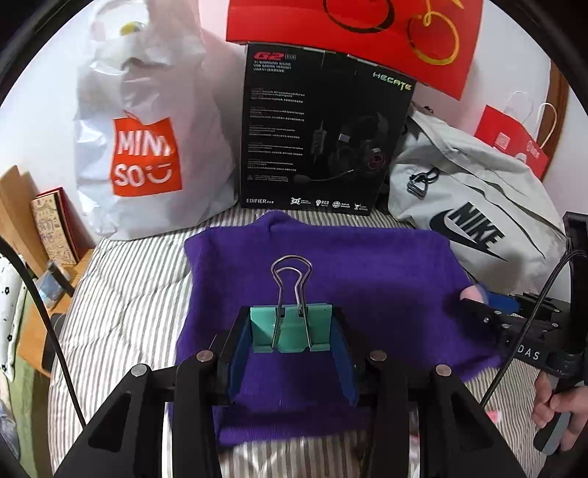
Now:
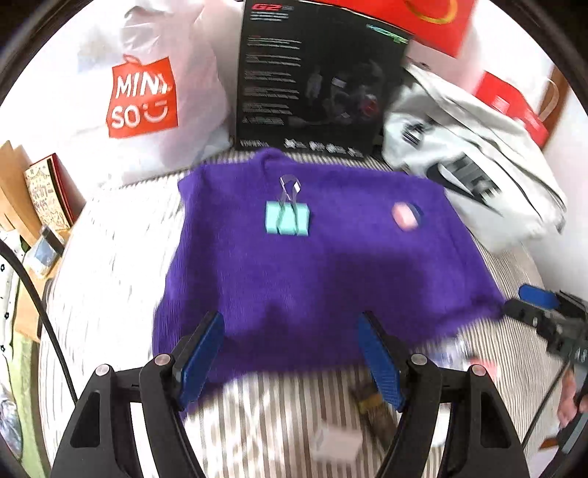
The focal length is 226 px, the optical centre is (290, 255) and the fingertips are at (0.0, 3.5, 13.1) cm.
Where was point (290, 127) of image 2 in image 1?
[295, 183]
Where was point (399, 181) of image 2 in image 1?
[405, 237]
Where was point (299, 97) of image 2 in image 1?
[303, 154]
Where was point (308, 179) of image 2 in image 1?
[315, 241]
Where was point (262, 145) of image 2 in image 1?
[268, 203]
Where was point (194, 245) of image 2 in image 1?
[203, 312]
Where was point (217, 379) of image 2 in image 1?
[228, 441]
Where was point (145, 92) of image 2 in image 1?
[148, 152]
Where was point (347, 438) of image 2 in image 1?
out of view
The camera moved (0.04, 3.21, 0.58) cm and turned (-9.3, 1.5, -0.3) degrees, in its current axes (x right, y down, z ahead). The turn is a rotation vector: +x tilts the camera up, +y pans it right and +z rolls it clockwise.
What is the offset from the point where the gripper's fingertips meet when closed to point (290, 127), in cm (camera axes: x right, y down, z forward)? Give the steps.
Same point in image 1: (295, 183)
Lens distortion: too large to triangulate
Depth: about 28.1 cm
Right of the camera: about 0.0 cm
Down from the camera: about -18.0 cm
From the fingertips = (right, down, depth) - fingertips = (0.0, -18.0, 28.1) - (0.0, 3.5, 13.1) = (0.0, -21.5, 15.0) cm
Would the fingertips close on that exact spot? no
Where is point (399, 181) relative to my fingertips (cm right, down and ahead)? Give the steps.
Same point in image 1: (405, 237)
Lens distortion: too large to triangulate
Depth: about 27.3 cm
Right of the camera: about 15.0 cm
Down from the camera: about -10.2 cm
From the fingertips = (right, down, depth) - fingertips = (15.0, -10.2, 27.3) - (0.0, 3.5, 13.1) = (15.0, -13.7, 14.2) cm
Would the fingertips close on that exact spot? no
